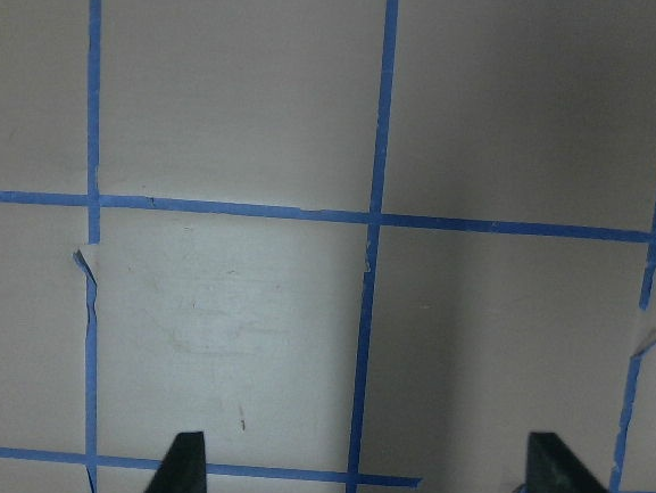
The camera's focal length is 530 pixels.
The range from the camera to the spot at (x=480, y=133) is 44.1 cm.
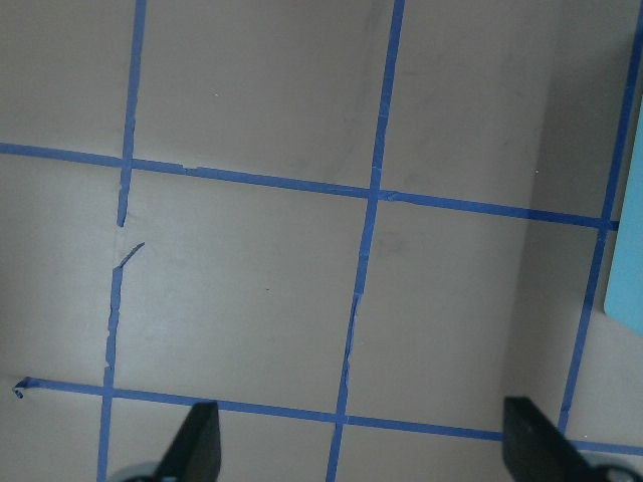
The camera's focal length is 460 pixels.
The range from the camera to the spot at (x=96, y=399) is 48.8 cm.
